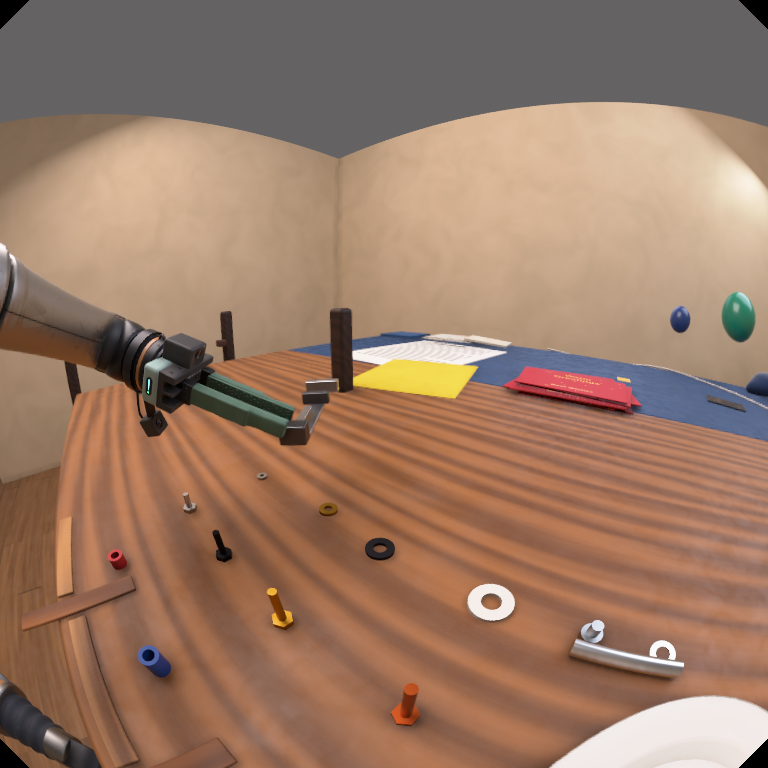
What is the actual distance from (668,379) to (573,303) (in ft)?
3.543

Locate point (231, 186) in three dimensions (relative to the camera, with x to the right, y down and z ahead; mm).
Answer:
(-1347, -1744, 2174)

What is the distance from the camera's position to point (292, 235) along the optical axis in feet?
9.204

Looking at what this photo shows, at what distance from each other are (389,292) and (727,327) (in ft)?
9.006

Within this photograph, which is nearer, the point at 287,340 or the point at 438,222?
the point at 438,222

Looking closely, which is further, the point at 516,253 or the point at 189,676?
the point at 516,253

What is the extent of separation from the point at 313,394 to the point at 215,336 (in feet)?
8.072

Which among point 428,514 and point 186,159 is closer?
point 428,514

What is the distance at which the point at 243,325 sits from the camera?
2613 millimetres

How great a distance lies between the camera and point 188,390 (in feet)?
0.844

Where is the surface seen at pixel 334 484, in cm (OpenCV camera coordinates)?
(-7.1, 14.3, 43.0)

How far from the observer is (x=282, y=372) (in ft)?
3.616

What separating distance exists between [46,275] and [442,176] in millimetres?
3261

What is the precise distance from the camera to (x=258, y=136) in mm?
2190

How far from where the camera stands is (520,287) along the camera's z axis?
2.177 m

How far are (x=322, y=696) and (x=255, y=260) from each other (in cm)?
299.5

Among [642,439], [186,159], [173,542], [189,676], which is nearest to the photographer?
[189,676]

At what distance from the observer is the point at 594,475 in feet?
1.359

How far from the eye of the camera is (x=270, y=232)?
261.0cm

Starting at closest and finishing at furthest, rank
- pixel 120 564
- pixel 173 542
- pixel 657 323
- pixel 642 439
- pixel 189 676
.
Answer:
pixel 189 676
pixel 120 564
pixel 173 542
pixel 642 439
pixel 657 323

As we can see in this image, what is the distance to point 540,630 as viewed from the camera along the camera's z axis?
187 mm

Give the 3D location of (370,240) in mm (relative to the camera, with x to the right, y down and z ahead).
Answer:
(-137, -1458, 2974)

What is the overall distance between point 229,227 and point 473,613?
9.695 ft
